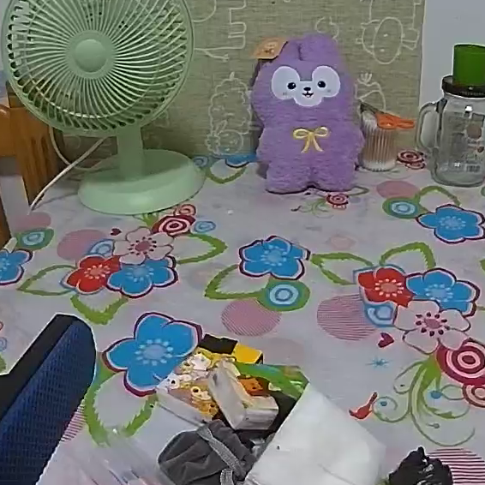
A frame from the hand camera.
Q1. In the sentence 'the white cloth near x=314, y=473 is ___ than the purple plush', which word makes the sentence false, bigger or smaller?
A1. Bigger.

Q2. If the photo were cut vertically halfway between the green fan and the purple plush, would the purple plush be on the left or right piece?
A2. Right.

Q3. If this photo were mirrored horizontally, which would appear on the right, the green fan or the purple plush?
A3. The green fan.

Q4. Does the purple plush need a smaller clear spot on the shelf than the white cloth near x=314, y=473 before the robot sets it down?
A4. No.

